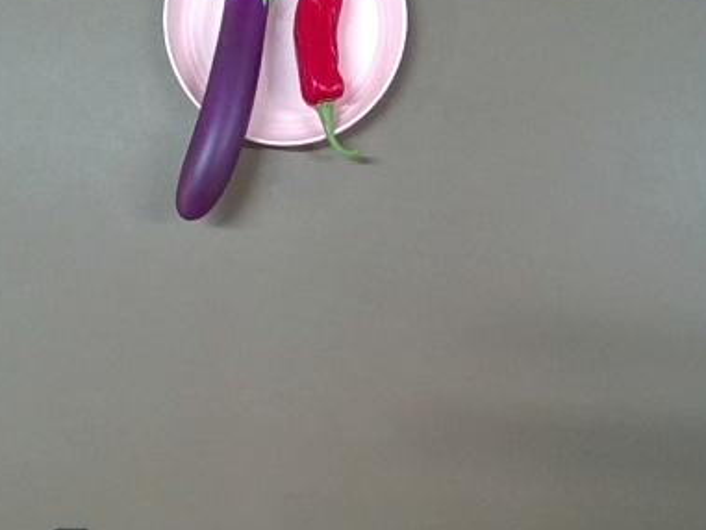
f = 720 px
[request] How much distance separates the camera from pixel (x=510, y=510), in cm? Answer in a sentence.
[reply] The camera sees pixel (x=510, y=510) at a depth of 64.8 cm.
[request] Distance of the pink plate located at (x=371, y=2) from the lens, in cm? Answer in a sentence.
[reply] In this image, the depth of the pink plate located at (x=371, y=2) is roughly 60.1 cm.
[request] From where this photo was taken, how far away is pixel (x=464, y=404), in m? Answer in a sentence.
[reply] Pixel (x=464, y=404) sits 0.640 m from the camera.
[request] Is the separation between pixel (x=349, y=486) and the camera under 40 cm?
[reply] No.
